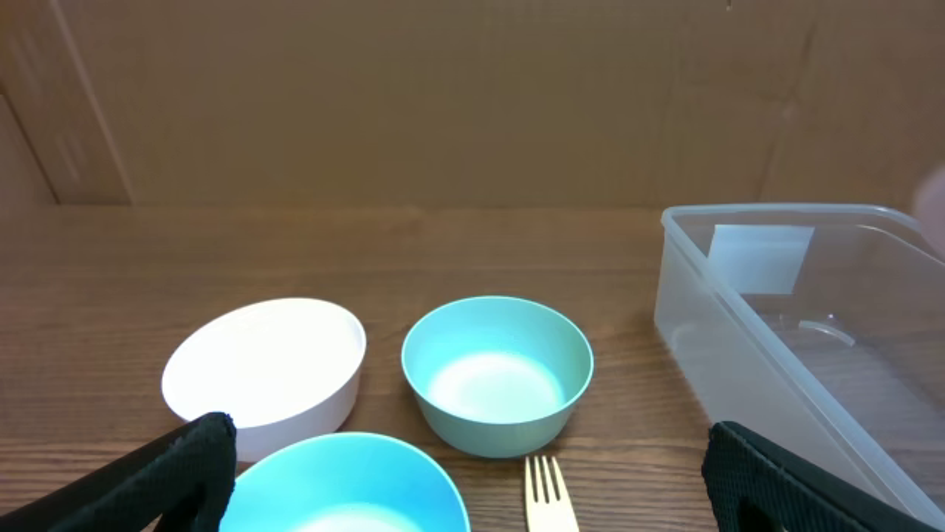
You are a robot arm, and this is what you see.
Q1. Which side of centre, right or left, is the only one the part of the container at <802, 296> is absent from?
A1. left

Q2. Which direction of camera yaw, right or left, would bring the container at <802, 296> closer to the middle of the image?
A2. right

